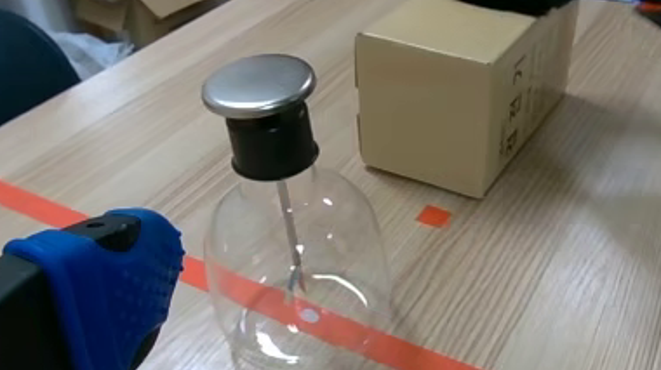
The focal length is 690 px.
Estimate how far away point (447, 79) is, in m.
0.427
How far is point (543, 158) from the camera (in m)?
0.510
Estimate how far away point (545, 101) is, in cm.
53.5
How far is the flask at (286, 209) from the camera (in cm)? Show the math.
Physical size ≈ 15.3 cm
Endpoints: (261, 56), (312, 360)
Size in the image = √((312 − 261)² + (360 − 56)²) = 308 px
Distance from the camera = focal length × physical size / size in the image = 690 × 15.3 / 308 = 34.3 cm
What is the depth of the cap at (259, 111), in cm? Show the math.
Physical size ≈ 5.5 cm
Endpoints: (258, 56), (261, 179)
Size in the image = √((261 − 258)² + (179 − 56)²) = 123 px
Distance from the camera = focal length × physical size / size in the image = 690 × 5.5 / 123 = 30.9 cm
